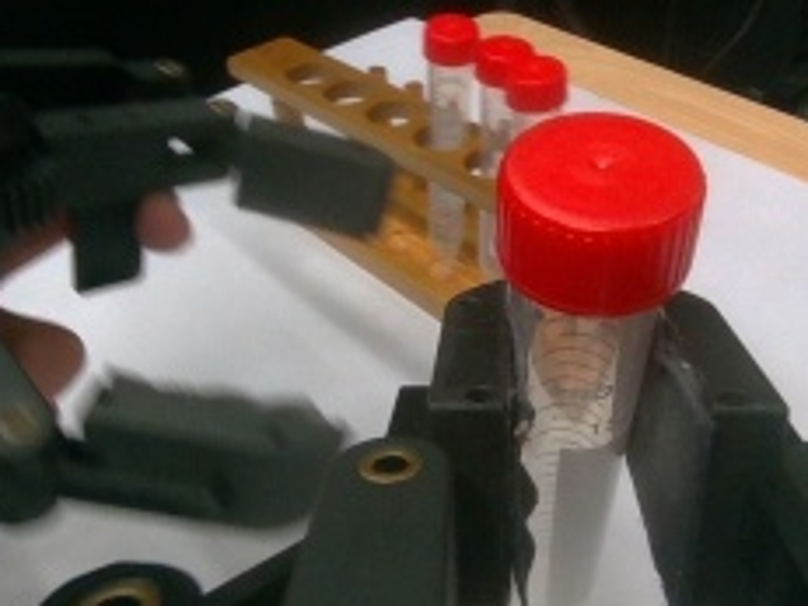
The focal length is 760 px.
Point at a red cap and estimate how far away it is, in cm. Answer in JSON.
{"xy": [599, 194], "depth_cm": 5.9}
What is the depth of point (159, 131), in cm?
17.5
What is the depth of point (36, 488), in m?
0.114
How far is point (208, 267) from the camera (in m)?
0.385
